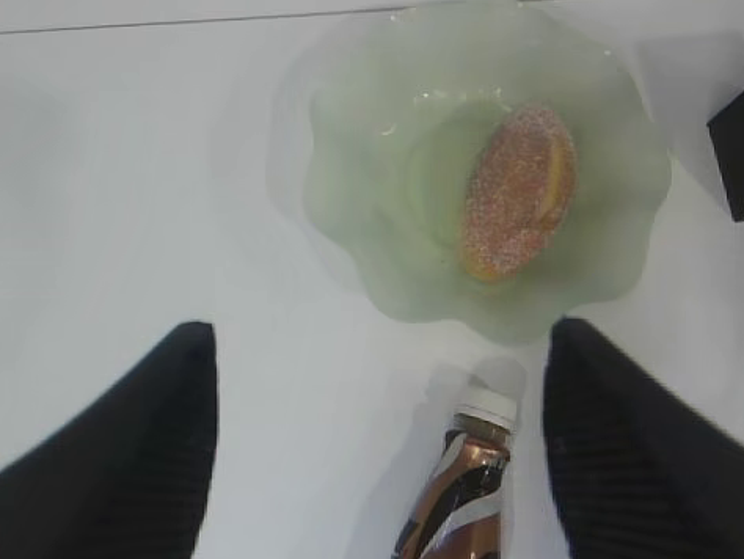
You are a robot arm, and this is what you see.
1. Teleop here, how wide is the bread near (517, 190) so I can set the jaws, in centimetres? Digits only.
5.9
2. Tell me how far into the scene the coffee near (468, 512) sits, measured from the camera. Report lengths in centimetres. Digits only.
40.6
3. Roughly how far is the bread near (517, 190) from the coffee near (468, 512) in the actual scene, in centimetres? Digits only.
17.5
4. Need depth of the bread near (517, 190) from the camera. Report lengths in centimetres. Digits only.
44.7
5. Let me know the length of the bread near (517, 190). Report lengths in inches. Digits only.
4.6
